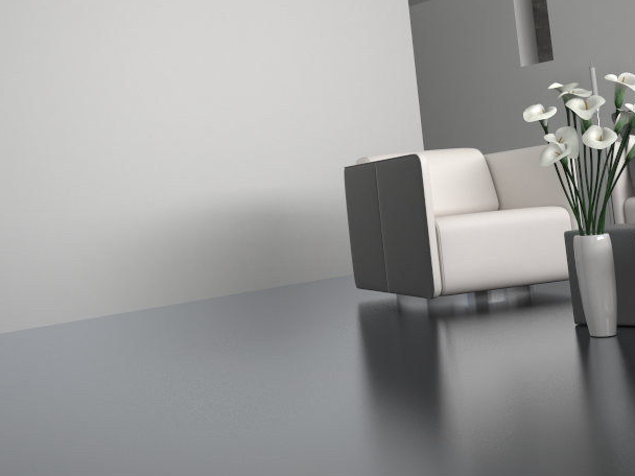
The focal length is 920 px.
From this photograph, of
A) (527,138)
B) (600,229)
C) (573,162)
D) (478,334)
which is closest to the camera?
(600,229)

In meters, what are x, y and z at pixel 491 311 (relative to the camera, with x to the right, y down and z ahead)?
(0.68, 0.29, 3.74)

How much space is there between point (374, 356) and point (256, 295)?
2.43 meters

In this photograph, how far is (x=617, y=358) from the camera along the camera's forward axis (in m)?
2.56

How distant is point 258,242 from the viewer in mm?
5672

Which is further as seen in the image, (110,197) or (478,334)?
(110,197)

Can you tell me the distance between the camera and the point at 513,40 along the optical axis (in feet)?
25.6

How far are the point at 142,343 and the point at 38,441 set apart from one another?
4.98ft

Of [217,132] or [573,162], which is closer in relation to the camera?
[573,162]

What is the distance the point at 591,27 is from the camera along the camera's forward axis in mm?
7291

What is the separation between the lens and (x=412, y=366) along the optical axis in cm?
269

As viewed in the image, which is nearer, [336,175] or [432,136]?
[336,175]

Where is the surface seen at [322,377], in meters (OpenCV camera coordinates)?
(0.01, 0.39, 2.65)

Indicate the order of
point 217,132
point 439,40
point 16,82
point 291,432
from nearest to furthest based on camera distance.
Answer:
point 291,432
point 16,82
point 217,132
point 439,40

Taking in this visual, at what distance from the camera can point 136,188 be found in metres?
5.07

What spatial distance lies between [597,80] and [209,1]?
341 centimetres

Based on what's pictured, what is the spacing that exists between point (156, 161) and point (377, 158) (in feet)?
4.48

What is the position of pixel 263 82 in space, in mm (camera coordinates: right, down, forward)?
(-339, -980, 5751)

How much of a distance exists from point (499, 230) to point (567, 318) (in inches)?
27.7

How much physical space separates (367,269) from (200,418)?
2.33 metres

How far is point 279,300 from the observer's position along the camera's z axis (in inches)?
194

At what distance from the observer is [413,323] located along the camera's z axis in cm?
360

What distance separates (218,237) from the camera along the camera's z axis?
17.9 ft
